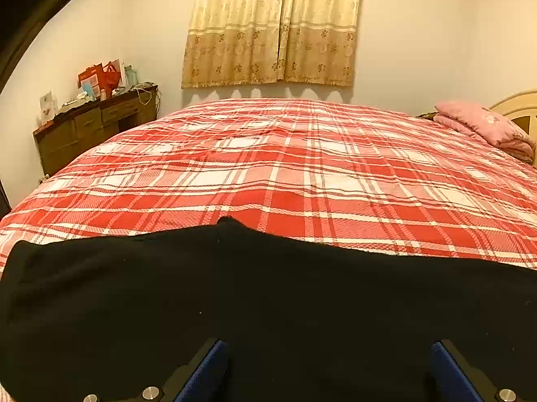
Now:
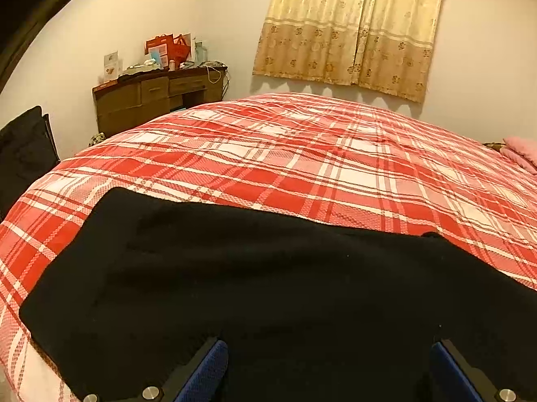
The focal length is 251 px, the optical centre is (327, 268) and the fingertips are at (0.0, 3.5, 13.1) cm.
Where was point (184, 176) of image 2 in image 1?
[70, 216]
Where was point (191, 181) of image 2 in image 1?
[73, 220]
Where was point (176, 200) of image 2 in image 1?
[56, 241]
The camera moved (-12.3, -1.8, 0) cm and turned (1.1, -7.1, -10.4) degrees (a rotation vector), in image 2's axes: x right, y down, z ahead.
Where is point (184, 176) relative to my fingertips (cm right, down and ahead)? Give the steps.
In image 1: (70, 216)
Lens distortion: too large to triangulate
Estimated depth ≈ 20.5 cm
Right of the camera ≈ -14.1 cm
Down from the camera ≈ -9.2 cm
Offset = (right, down, depth) − fingertips = (-14.1, -9.2, 20.5) − (0.0, 3.5, 13.1) = (-14.1, -12.7, 7.4) cm
Would closing now pinch that exact spot? no
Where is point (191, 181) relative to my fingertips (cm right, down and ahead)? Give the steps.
In image 1: (73, 220)
Lens distortion: too large to triangulate
Estimated depth ≈ 20.0 cm
Right of the camera ≈ -12.8 cm
Down from the camera ≈ -8.2 cm
Offset = (right, down, depth) − fingertips = (-12.8, -8.2, 20.0) − (0.0, 3.5, 13.1) = (-12.8, -11.7, 6.9) cm
Would closing now pinch that exact spot? no
